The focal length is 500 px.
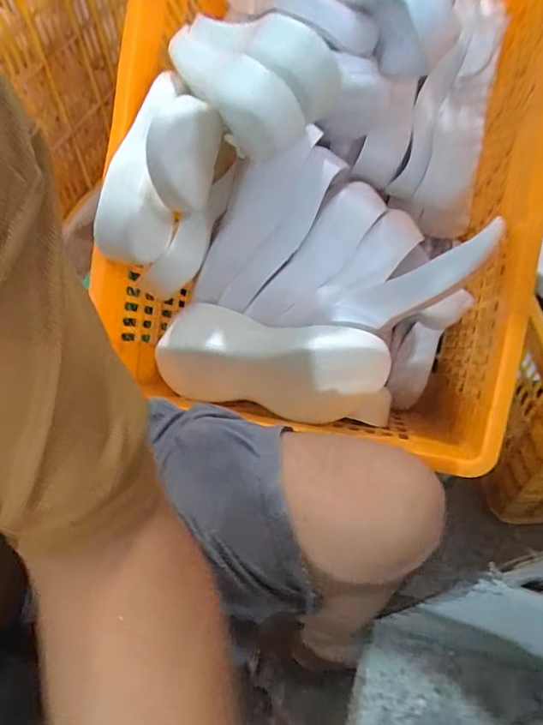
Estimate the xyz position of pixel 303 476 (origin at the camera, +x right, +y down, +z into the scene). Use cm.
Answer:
(2.3, 8.1, 35.7)

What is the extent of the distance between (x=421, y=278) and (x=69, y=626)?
0.462m

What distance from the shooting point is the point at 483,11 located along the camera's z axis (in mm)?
698

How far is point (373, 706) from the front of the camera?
49.6cm

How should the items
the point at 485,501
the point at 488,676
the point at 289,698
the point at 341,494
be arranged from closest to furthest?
1. the point at 341,494
2. the point at 488,676
3. the point at 289,698
4. the point at 485,501

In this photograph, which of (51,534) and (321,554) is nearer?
(51,534)

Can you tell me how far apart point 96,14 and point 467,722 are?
1.118 meters

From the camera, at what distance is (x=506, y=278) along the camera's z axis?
1.828 ft

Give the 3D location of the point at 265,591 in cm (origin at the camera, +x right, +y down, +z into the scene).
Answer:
(-0.5, 16.6, 36.4)

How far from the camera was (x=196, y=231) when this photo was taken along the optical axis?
2.023ft

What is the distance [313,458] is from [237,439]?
0.201 ft

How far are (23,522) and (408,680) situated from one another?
449 millimetres

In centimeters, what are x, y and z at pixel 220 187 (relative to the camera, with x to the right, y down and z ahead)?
(-6.5, -22.2, 63.8)

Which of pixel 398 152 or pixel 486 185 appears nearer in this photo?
pixel 398 152

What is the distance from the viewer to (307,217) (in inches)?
26.15

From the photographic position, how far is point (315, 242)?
0.669m

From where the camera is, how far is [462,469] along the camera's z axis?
1.664 feet

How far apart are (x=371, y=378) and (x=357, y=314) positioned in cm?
8.4

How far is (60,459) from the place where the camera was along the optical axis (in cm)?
22.0

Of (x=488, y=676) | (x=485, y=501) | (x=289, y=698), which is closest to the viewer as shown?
(x=488, y=676)

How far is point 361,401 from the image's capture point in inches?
22.92

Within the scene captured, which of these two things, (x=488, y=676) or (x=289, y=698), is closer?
(x=488, y=676)

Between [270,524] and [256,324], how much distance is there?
0.307m
